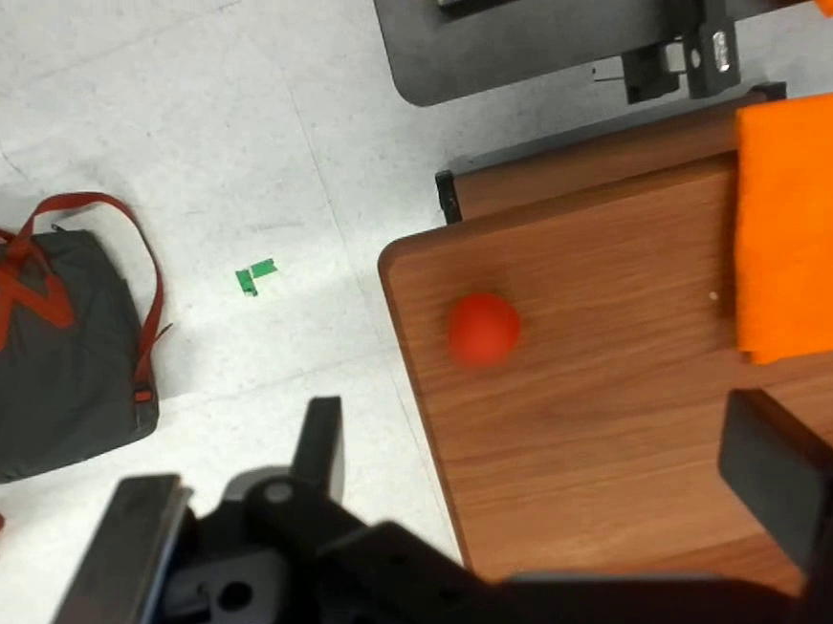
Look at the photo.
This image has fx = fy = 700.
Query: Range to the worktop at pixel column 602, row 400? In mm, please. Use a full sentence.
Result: Looking through the camera, the worktop at pixel column 602, row 400 is about 450 millimeters away.
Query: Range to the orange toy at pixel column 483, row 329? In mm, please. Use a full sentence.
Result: Looking through the camera, the orange toy at pixel column 483, row 329 is about 397 millimeters away.
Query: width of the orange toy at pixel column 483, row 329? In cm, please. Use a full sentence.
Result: The estimated width of the orange toy at pixel column 483, row 329 is 4 centimeters.
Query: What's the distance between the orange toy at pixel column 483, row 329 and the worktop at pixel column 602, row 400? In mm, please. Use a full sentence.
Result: The real-world distance between the orange toy at pixel column 483, row 329 and the worktop at pixel column 602, row 400 is approximately 107 millimeters.
